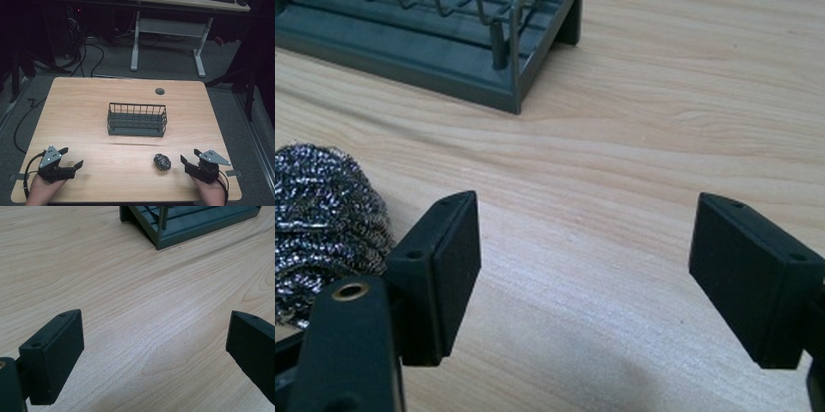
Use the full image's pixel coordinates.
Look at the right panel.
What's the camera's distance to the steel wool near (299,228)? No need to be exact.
11 cm
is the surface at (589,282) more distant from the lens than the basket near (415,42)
no
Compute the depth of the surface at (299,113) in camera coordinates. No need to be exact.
22 cm
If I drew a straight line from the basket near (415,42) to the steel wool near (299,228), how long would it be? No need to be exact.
17 cm
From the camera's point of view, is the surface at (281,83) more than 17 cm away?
yes
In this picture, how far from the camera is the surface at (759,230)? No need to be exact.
8 cm
